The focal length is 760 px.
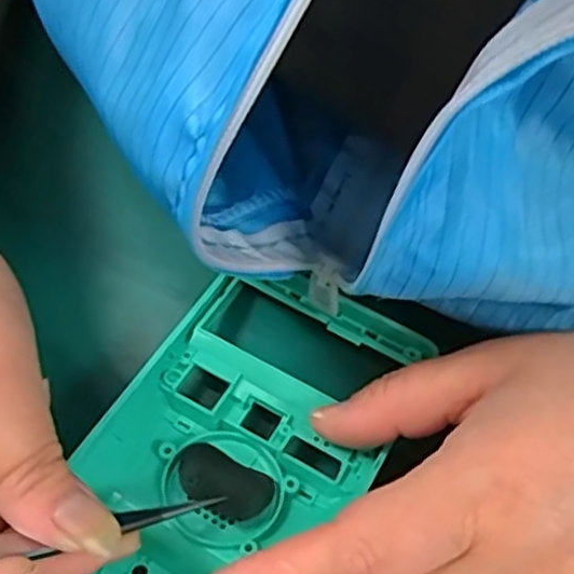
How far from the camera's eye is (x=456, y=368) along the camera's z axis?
0.721 feet

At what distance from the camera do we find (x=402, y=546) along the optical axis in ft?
0.586

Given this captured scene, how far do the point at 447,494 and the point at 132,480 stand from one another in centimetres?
10.3

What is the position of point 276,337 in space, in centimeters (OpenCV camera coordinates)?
(-0.4, 1.9, 27.5)

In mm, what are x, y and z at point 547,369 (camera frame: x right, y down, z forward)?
(69, 23, 205)

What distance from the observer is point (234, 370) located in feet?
0.815

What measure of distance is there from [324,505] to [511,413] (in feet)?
0.238

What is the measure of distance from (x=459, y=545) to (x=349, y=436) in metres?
0.053

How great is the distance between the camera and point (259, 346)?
27.3 centimetres

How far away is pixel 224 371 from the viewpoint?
24.9 cm

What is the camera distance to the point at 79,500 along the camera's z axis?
0.607 ft

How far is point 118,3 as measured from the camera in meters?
0.185

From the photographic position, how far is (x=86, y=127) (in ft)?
1.008

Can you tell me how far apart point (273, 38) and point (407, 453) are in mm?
131

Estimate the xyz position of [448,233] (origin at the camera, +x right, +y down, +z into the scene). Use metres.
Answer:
(0.039, -0.012, 0.188)

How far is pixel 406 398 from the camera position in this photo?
22.1cm

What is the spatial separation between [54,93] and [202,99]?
0.549 feet
